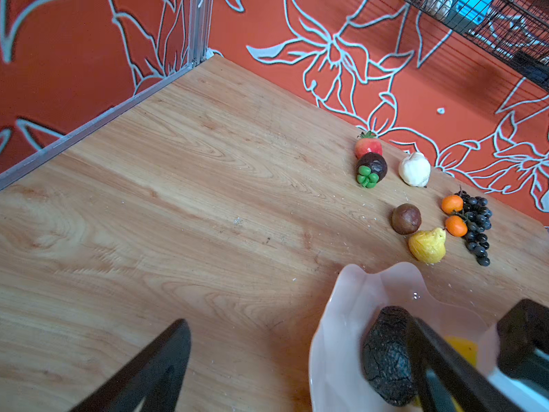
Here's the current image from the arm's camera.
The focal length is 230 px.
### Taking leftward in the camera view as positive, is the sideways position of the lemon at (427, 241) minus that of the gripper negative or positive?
negative

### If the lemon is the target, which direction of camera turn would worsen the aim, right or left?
left

